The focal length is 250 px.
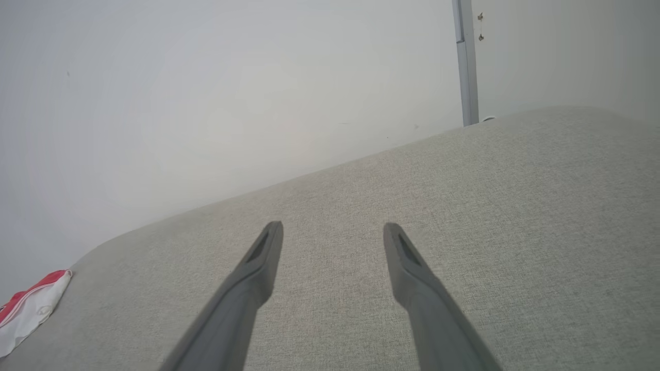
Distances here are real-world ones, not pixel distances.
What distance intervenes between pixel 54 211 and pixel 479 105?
3.934ft

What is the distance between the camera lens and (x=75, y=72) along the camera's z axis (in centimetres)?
51.0

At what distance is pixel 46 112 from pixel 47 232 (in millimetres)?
447

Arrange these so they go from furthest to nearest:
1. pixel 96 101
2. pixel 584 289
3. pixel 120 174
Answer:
pixel 120 174
pixel 96 101
pixel 584 289

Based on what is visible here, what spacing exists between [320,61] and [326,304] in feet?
1.47

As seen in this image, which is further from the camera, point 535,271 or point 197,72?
point 197,72

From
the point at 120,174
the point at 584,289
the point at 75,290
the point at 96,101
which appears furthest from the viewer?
the point at 120,174

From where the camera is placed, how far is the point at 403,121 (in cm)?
56.3

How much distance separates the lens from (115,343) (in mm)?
280

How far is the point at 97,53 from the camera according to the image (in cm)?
49.1

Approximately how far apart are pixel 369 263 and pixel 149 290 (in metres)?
0.30

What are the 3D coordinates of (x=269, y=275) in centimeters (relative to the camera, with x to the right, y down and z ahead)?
(-2.0, 3.1, 8.8)

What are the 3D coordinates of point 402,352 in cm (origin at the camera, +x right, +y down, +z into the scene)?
(5.1, 11.6, 17.5)

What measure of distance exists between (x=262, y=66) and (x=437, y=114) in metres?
0.38

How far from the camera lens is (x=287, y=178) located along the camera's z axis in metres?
0.64

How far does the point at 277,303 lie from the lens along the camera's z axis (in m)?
0.24

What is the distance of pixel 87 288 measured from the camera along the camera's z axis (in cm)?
41.6

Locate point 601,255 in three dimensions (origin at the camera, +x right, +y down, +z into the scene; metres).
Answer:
(0.196, 0.050, 0.175)

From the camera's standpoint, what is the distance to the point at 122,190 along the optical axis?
67.7cm

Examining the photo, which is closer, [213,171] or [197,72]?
[197,72]

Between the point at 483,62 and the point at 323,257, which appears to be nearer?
the point at 323,257

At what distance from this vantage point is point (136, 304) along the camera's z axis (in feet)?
1.05

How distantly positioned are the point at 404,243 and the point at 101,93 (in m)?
0.71
